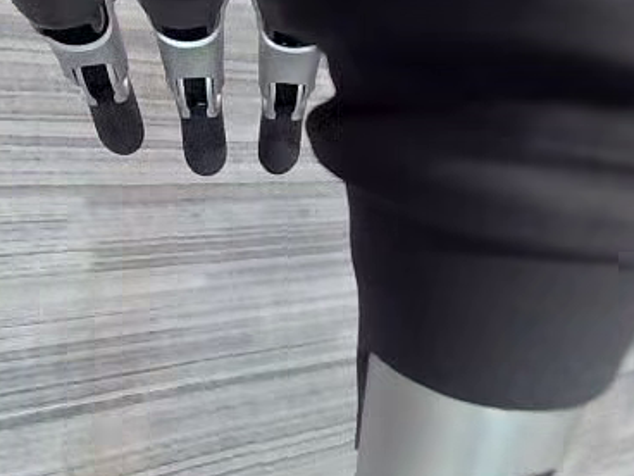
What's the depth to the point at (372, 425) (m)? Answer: 0.094
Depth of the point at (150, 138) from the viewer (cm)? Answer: 60.9
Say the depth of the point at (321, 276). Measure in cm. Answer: 69.4
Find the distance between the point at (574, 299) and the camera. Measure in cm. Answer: 6.9
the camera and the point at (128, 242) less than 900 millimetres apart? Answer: yes
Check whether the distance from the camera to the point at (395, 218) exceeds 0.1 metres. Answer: no
